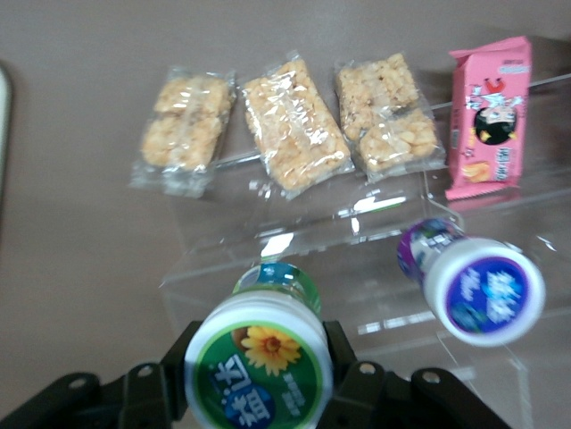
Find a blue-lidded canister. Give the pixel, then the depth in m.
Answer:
[484,289], 0.175 m

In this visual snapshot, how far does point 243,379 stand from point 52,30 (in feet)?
1.225

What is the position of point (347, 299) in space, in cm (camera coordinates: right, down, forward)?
(6.1, 8.9, 36.0)

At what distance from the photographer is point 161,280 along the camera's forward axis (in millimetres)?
362

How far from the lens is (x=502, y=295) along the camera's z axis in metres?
0.175

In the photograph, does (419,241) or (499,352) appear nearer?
(419,241)

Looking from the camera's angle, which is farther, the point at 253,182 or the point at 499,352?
the point at 499,352

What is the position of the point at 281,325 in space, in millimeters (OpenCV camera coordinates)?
(-3, 38, 118)

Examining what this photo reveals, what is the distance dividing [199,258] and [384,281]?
7.58 inches

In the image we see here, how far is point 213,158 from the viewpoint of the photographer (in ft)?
0.989

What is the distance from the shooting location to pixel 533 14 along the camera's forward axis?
308 millimetres

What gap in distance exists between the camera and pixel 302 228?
0.348m

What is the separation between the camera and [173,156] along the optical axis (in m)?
0.291

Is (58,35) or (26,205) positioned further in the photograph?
(26,205)

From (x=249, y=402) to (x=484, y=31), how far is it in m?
0.359

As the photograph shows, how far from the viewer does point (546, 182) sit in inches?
12.89

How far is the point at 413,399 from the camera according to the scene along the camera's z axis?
3.82 inches

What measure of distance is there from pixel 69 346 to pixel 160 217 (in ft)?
0.603
